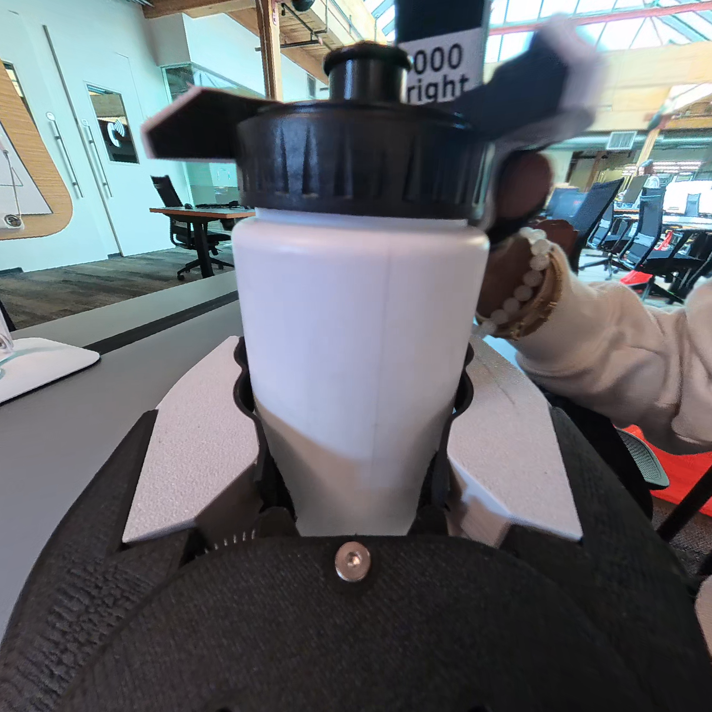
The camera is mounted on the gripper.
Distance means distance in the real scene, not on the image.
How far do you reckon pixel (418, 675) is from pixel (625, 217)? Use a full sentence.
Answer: As the crow flies, pixel (418, 675) to pixel (625, 217) is 4.760 m.
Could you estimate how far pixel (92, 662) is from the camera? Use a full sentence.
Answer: Measured from the camera, pixel (92, 662) is 0.040 m away.
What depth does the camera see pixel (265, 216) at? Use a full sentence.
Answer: Pixel (265, 216) appears at a camera distance of 0.068 m.
